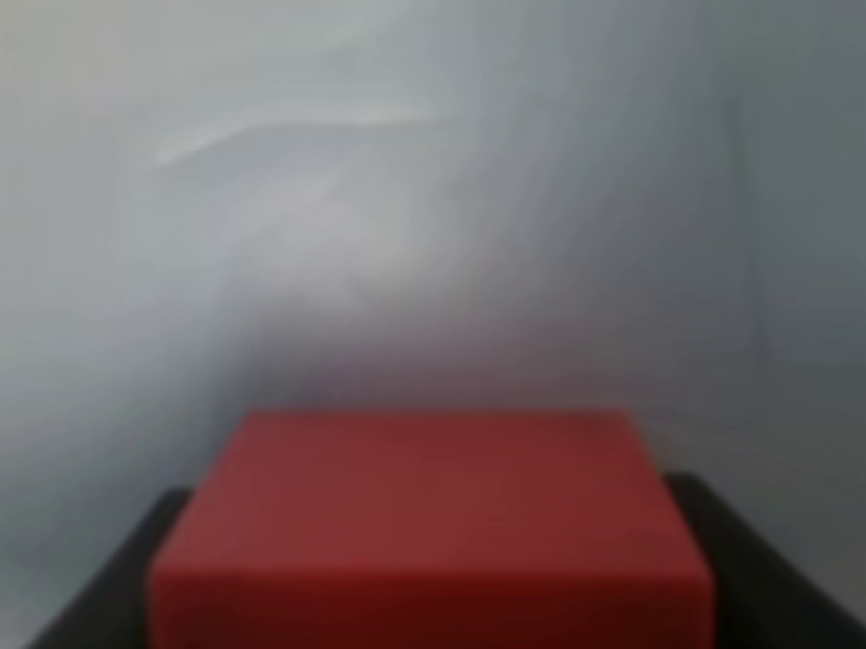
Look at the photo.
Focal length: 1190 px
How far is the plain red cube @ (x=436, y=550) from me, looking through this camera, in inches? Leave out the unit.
4.1
